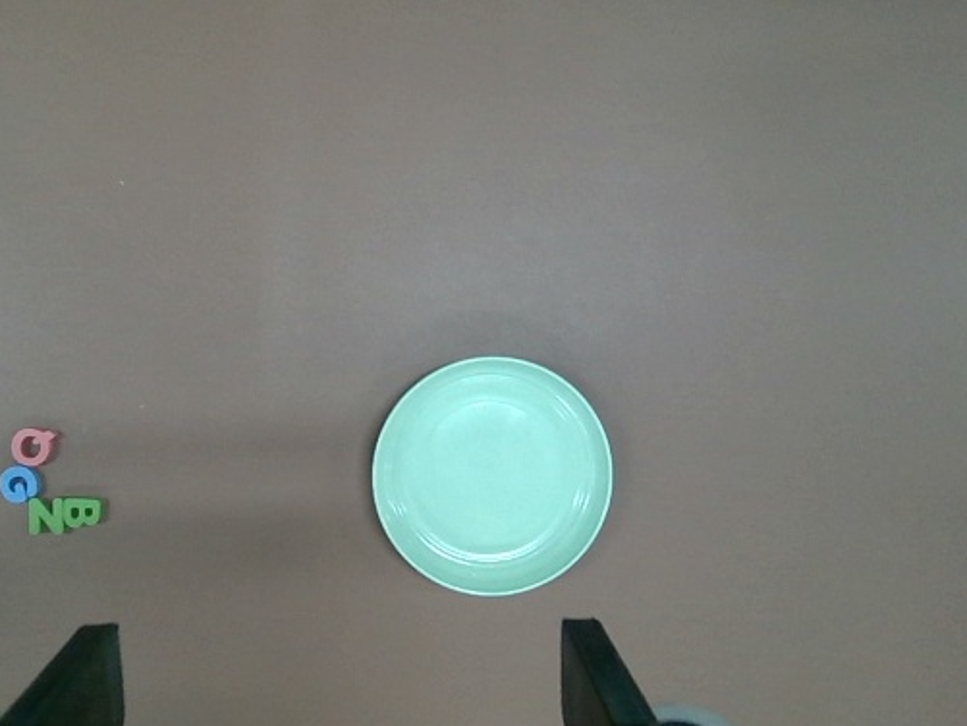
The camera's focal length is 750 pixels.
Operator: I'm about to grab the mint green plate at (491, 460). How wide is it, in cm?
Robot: Around 19.7 cm, I'd say.
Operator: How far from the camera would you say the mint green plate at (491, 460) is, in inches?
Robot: Looks like 25.0 in.
